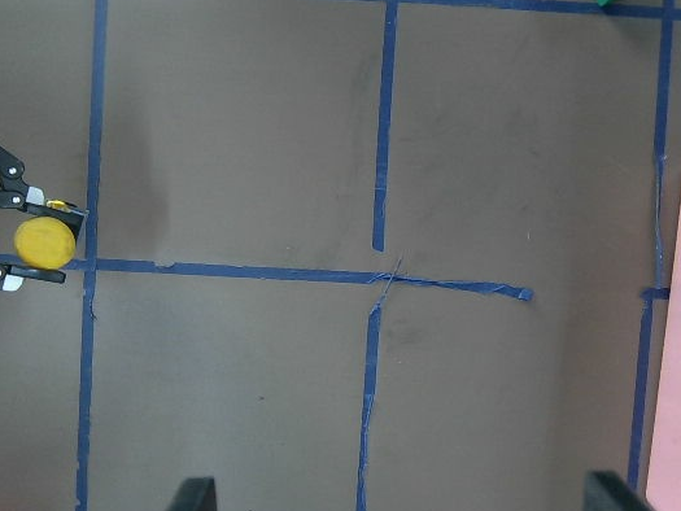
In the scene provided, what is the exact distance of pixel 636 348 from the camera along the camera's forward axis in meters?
0.51

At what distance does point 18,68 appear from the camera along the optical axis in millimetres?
506

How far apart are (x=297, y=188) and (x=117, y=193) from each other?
0.495 ft

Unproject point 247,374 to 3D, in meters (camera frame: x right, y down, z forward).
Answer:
(-0.080, 0.101, 0.512)

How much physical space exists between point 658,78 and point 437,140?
0.19 metres

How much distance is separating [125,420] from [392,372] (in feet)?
0.76

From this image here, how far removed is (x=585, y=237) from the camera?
0.51m

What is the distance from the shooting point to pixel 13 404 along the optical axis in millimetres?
513

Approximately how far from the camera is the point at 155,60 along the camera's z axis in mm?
506

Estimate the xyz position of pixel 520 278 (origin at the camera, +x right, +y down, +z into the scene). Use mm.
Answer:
(154, 19, 511)

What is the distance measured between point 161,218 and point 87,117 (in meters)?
0.10

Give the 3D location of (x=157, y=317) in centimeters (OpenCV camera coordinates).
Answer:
(-15.5, 5.2, 51.1)

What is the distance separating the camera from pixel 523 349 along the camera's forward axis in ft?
1.68

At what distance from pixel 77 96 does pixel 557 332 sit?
0.45 metres

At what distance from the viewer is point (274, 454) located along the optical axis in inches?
20.23

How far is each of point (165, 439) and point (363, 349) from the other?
0.611 feet

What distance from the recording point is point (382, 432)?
514 mm

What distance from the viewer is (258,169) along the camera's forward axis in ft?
1.67
